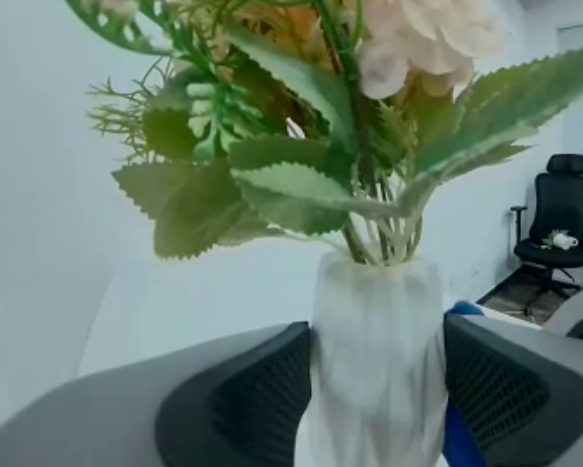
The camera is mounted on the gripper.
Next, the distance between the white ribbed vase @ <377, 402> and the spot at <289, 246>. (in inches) 30.5 in
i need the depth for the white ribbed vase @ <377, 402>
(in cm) 8.7 cm
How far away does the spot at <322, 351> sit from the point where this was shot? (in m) 0.096 m
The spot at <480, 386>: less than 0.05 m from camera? no
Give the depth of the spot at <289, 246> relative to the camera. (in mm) 861 mm
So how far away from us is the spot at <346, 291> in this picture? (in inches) 3.6 in
